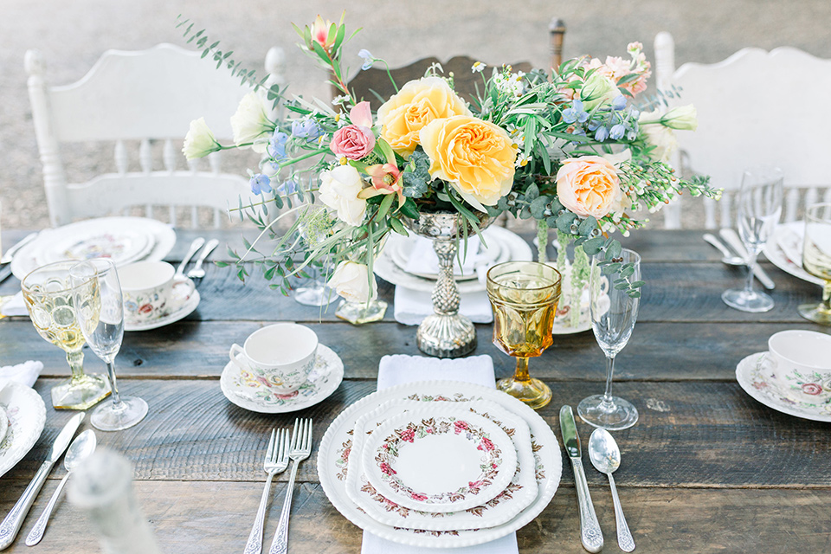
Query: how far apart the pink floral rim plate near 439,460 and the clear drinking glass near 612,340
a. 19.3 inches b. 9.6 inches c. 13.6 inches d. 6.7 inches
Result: b.
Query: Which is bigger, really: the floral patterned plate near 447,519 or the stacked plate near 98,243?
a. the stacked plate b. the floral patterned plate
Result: a.
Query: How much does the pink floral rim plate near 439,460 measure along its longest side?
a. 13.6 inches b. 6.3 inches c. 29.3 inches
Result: b.
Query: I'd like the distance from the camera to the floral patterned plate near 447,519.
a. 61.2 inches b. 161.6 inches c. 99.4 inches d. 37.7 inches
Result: d.
